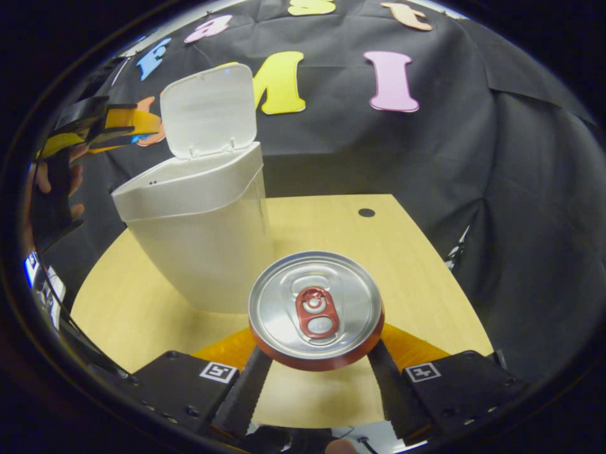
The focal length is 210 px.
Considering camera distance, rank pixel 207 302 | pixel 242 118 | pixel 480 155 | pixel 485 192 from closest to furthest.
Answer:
pixel 242 118 → pixel 207 302 → pixel 480 155 → pixel 485 192

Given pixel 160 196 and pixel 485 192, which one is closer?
pixel 160 196

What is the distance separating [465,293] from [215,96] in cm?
122.6

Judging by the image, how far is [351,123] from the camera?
0.55 metres

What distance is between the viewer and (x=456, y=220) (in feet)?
2.12

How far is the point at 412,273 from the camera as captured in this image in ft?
1.27

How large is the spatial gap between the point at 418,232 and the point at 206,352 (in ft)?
1.90

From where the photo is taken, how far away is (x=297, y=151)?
62.4cm

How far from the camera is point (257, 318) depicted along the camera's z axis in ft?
0.27

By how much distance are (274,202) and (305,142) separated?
0.26 meters

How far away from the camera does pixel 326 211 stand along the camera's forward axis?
633 mm

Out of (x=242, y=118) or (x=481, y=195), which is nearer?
(x=242, y=118)

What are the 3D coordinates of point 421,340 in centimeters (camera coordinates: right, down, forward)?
(6.8, 7.6, 8.4)

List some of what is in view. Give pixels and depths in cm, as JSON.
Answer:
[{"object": "desk", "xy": [421, 277], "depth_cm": 37.5}]

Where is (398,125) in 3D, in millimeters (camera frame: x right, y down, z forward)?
(298, -384, 522)

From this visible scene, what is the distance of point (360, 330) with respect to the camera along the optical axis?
0.243 feet

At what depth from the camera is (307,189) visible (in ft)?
2.35

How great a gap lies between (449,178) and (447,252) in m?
0.43
